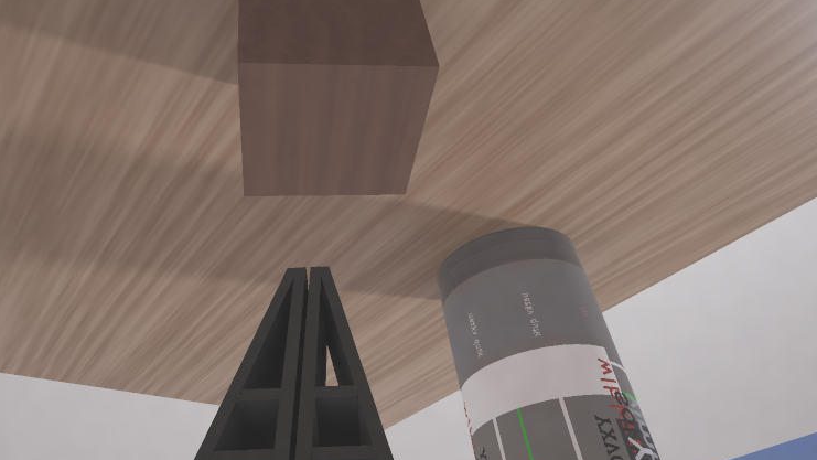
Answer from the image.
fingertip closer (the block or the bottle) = the block
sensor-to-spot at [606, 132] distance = 8 inches
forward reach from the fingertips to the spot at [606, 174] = 4 inches
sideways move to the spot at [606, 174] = 4 inches right
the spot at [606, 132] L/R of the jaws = right
